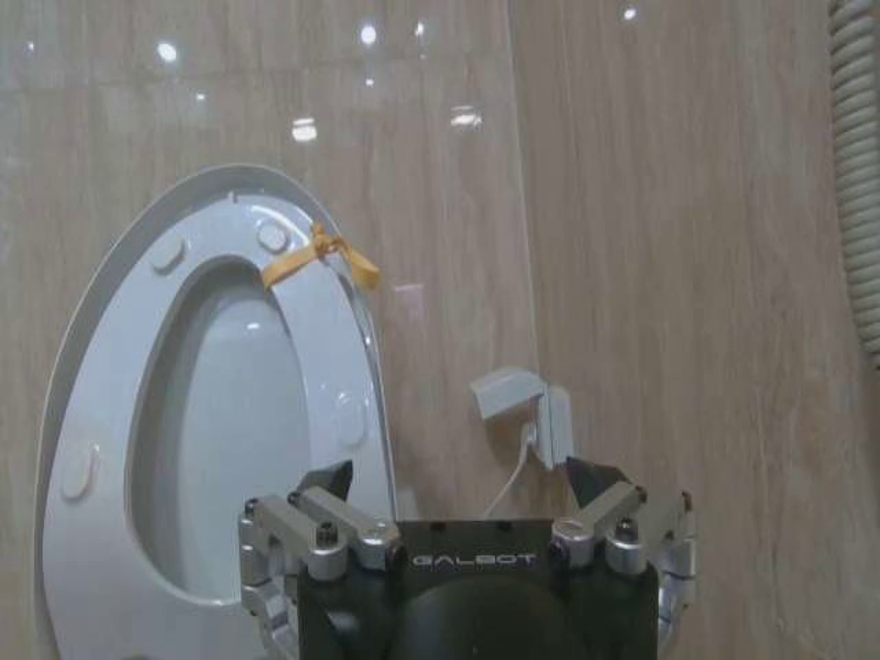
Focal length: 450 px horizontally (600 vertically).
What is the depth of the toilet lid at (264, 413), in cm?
50.5
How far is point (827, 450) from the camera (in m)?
0.33
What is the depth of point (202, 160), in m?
0.83
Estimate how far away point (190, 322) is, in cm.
55.2
